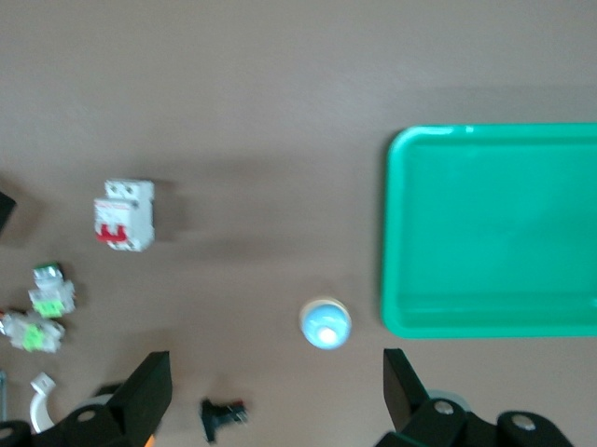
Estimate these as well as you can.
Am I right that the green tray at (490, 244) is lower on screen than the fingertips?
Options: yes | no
no
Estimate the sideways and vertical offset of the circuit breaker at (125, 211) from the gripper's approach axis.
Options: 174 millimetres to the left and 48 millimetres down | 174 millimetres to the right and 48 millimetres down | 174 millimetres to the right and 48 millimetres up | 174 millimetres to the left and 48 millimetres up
174 millimetres to the left and 48 millimetres up
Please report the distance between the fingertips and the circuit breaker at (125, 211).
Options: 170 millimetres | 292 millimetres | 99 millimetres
292 millimetres
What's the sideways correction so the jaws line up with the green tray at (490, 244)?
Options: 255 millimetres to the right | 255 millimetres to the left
255 millimetres to the right
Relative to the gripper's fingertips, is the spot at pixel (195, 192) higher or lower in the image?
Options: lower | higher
higher
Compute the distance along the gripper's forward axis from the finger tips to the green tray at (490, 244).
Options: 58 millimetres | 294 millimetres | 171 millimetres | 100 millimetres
294 millimetres
